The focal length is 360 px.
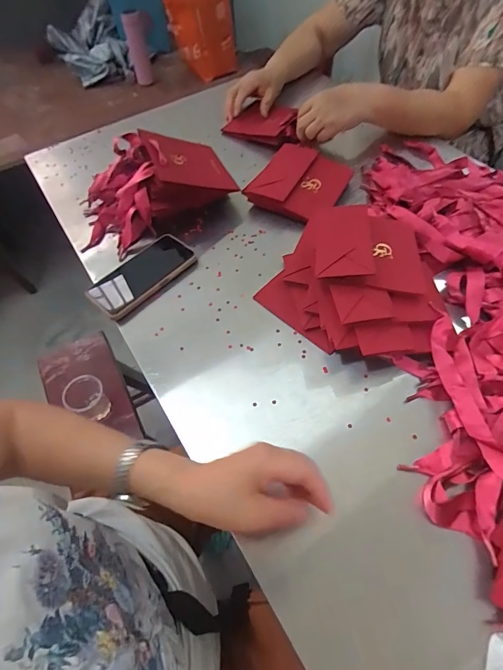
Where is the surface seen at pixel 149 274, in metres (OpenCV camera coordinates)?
(-0.186, -0.111, 0.652)

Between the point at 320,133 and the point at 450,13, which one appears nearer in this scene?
the point at 320,133

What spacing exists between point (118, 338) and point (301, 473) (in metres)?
1.32

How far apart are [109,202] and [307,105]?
0.40m

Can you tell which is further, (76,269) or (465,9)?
(76,269)

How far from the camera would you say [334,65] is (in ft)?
3.09

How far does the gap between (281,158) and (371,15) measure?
1.904 feet

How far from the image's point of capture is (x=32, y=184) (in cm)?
120.2

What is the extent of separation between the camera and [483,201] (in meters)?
0.53

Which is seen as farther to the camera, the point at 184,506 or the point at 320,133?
the point at 320,133

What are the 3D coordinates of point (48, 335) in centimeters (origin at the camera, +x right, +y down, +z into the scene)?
(-85.1, 0.1, 150.4)

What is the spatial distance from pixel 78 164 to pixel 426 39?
2.673 ft

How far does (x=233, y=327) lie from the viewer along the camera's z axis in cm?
49.9

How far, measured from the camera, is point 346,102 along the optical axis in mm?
642

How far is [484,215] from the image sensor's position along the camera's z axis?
52.1 cm

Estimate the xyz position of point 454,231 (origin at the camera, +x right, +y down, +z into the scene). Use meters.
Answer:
(0.299, -0.153, 0.529)

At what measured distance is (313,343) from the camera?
47.7cm

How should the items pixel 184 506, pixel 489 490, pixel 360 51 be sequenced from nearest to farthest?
pixel 184 506 < pixel 489 490 < pixel 360 51

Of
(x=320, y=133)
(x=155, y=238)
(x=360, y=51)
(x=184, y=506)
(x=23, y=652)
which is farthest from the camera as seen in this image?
(x=360, y=51)

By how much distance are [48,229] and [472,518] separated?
4.994ft

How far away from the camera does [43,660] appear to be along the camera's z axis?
20.3 cm

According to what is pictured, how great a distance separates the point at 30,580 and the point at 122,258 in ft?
1.50

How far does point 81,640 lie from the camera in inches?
9.02
